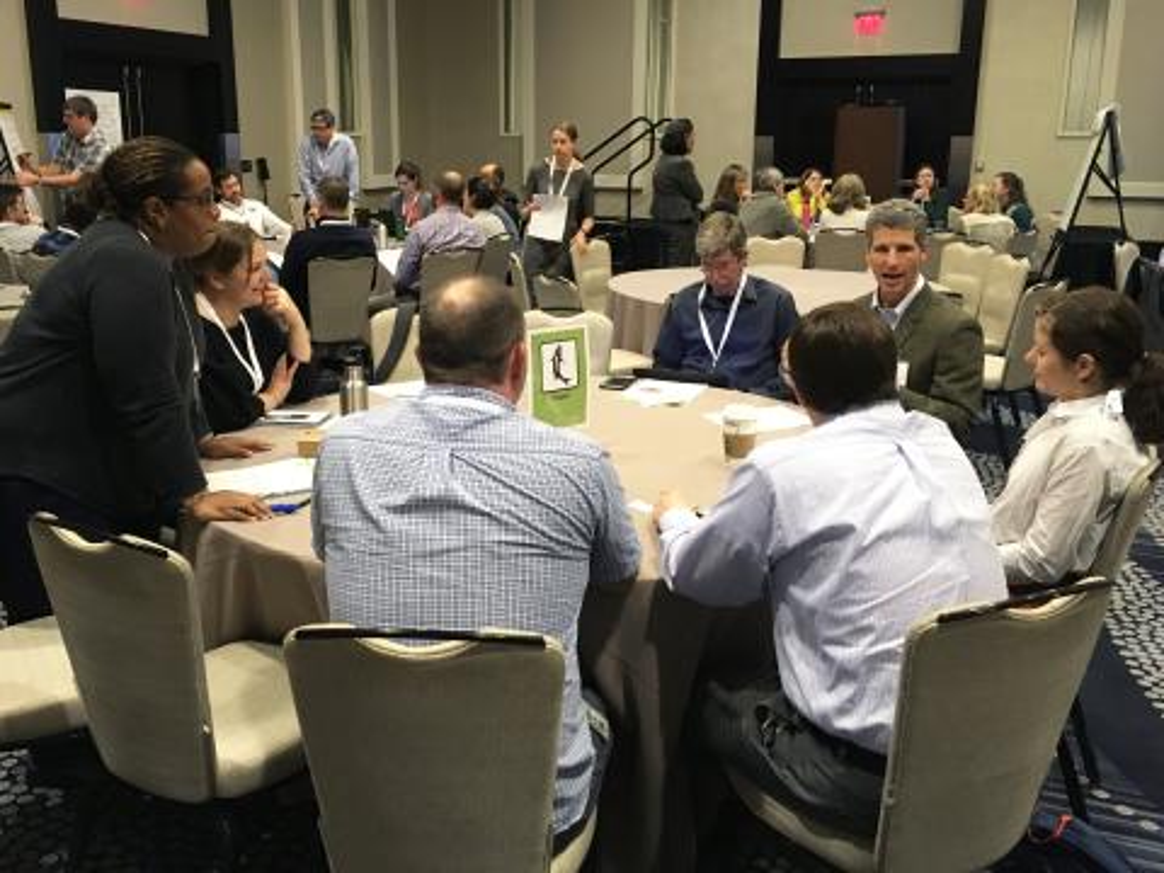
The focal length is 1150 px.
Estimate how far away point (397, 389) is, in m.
3.414
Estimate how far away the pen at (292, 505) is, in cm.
235.9
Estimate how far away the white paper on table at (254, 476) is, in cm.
255.1
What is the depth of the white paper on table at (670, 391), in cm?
342.8
